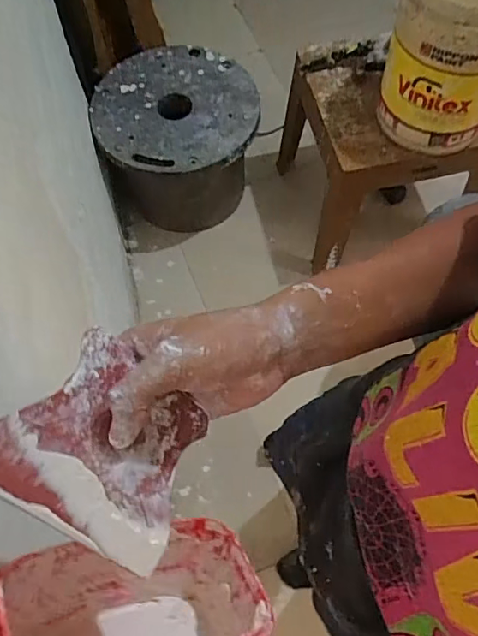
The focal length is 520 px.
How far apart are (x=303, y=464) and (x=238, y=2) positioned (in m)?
2.255

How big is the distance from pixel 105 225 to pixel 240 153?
18.35 inches

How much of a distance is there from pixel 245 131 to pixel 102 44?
1.472ft

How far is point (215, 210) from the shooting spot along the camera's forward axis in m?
1.710

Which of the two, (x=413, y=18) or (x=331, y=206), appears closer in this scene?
(x=413, y=18)

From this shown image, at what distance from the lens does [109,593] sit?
362 millimetres

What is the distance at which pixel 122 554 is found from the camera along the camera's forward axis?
11.37 inches

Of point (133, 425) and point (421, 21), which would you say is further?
point (421, 21)

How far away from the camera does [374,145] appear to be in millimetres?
1401

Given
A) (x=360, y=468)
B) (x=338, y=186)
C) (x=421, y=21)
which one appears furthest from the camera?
(x=338, y=186)

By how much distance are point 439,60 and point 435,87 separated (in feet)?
0.214

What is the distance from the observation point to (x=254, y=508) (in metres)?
1.396

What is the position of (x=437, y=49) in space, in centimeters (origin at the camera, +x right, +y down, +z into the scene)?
(40.3, -54.1, 112.7)

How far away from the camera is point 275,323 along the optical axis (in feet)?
1.027

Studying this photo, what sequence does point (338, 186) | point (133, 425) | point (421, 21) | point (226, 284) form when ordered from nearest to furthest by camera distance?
point (133, 425) < point (421, 21) < point (338, 186) < point (226, 284)

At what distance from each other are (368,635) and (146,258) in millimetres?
1487

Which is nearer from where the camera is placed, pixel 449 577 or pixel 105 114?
pixel 449 577

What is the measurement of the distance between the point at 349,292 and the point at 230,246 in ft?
4.566

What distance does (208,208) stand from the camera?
1.686m

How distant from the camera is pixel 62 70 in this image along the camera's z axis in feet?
4.522

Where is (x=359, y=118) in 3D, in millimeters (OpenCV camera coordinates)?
(318, -520, 1445)

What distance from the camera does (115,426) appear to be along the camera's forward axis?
289mm

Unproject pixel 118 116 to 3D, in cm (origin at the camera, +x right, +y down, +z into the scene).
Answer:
(-33.4, -55.0, 152.0)
